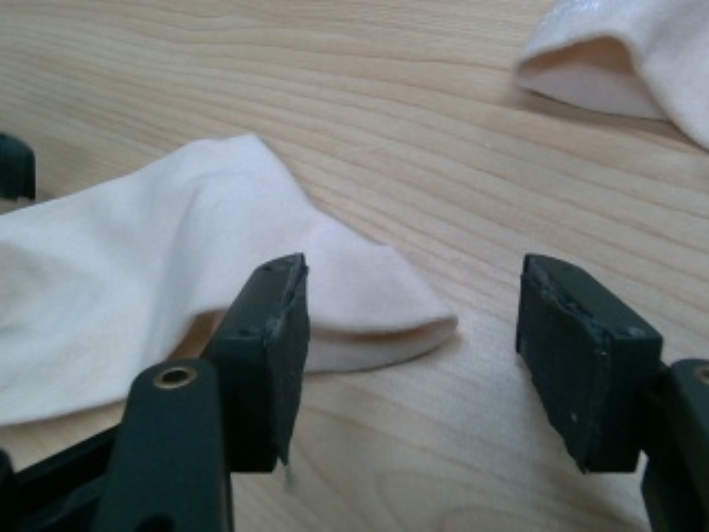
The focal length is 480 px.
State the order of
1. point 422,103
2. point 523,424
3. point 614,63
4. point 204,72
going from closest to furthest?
point 523,424
point 614,63
point 422,103
point 204,72

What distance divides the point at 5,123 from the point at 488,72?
223 mm

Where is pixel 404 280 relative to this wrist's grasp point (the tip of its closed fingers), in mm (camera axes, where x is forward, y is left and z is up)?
(1, 2, 5)

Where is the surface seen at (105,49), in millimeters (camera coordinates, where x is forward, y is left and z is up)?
(242, 123, 107)

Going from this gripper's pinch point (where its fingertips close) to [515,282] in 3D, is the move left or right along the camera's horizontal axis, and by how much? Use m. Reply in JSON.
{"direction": "right", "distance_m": 0.027}

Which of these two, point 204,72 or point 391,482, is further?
point 204,72

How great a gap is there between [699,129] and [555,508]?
0.10 m

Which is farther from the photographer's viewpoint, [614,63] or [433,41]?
[433,41]

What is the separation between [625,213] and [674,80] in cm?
3.7

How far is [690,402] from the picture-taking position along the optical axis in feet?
0.19

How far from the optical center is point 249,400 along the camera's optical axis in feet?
0.23

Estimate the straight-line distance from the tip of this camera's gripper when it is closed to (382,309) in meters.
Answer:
0.008

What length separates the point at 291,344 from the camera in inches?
3.20

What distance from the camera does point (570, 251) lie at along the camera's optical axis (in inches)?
4.70

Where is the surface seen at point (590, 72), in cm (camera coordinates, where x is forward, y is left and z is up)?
(12.9, -6.5, 5.3)

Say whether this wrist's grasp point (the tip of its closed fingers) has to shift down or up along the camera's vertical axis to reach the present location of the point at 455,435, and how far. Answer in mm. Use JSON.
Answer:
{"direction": "down", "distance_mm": 29}

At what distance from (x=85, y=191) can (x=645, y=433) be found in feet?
0.57

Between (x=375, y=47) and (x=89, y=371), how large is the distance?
146 mm

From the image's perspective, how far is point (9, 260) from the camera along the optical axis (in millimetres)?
149

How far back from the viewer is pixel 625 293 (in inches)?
4.34

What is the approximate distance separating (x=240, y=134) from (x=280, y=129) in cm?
1.6

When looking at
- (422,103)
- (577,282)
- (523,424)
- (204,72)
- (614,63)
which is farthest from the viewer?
(204,72)

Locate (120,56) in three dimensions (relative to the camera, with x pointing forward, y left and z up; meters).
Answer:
(0.235, 0.112, 0.101)

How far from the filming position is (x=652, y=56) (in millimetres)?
119

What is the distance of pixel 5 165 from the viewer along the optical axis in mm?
170

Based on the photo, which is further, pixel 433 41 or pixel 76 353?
pixel 433 41

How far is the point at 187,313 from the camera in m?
0.11
